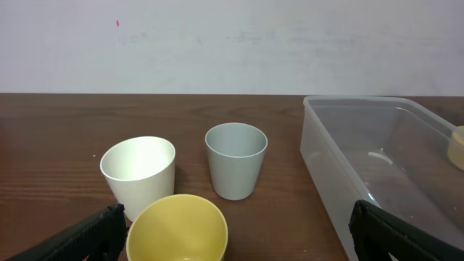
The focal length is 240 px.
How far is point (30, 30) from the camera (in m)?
0.50
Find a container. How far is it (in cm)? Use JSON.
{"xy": [378, 141], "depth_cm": 41.3}
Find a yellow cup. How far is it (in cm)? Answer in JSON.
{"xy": [177, 231], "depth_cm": 22.7}
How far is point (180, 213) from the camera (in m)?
0.22
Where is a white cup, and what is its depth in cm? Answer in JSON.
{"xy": [138, 162], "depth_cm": 29.2}
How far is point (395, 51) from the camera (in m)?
0.56
